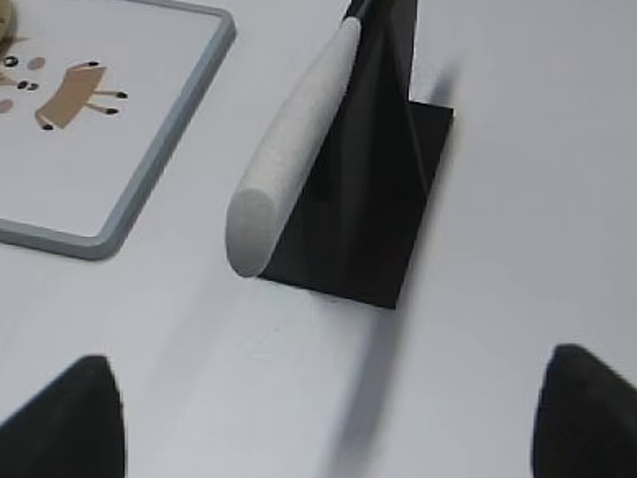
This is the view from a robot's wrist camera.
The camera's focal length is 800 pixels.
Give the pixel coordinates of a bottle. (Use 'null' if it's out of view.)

null

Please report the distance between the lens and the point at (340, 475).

In camera coordinates, the point at (340, 475) has a depth of 37.2 cm.

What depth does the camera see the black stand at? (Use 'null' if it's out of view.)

The distance from the camera to the black stand comes out to 42.8 cm.

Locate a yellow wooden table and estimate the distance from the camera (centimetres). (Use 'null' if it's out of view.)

null

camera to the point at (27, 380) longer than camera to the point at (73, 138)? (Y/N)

N

